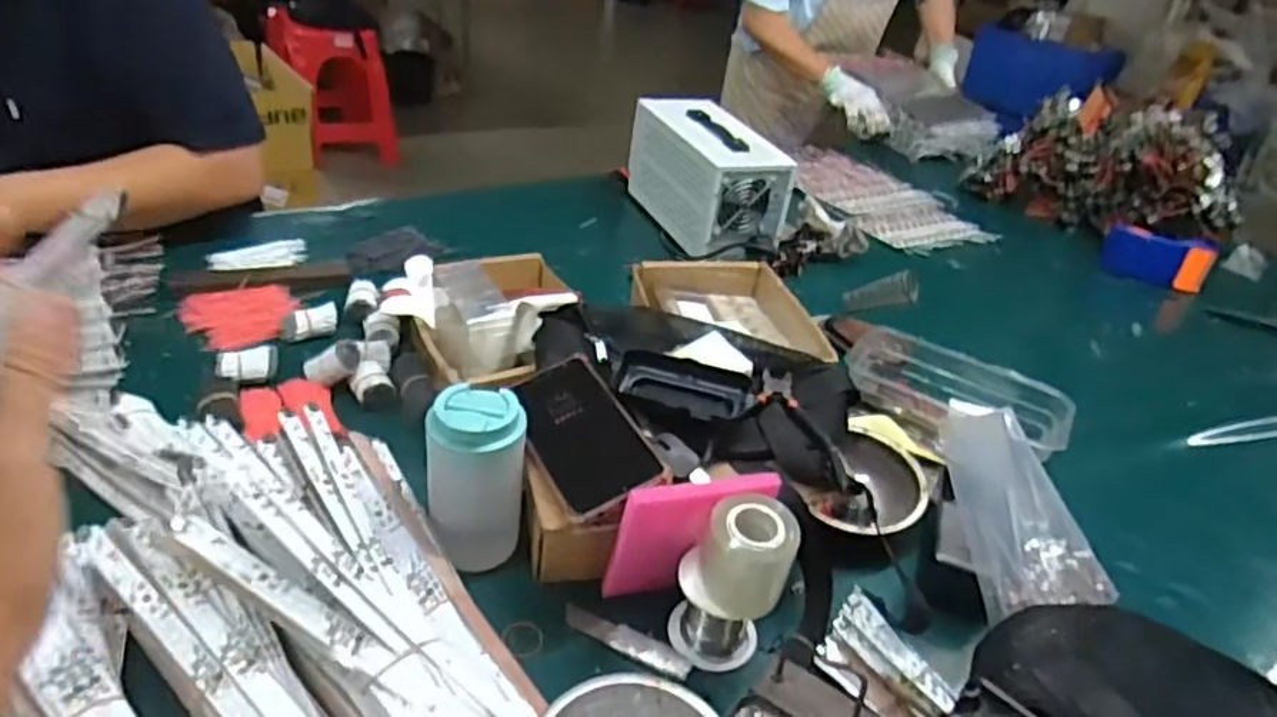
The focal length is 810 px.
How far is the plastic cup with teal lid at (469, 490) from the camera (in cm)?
62.5
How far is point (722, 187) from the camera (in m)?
1.131
